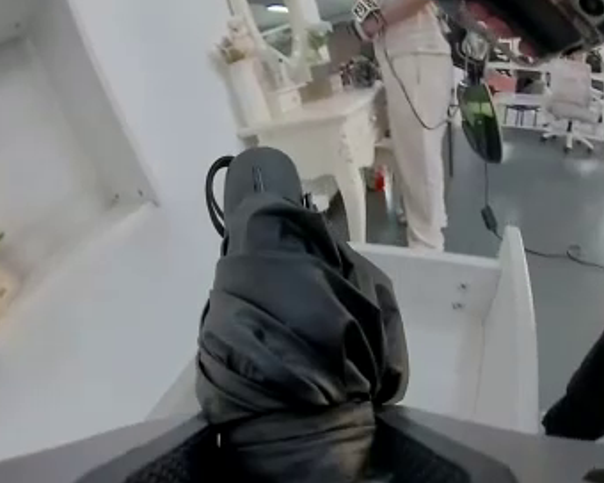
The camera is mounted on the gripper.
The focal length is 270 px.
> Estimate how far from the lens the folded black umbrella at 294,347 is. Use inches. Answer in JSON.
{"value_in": 3.4}
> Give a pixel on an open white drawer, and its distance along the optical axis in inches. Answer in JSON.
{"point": [507, 329], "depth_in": 7.4}
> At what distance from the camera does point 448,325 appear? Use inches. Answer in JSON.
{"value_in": 11.2}
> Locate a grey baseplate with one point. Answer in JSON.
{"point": null}
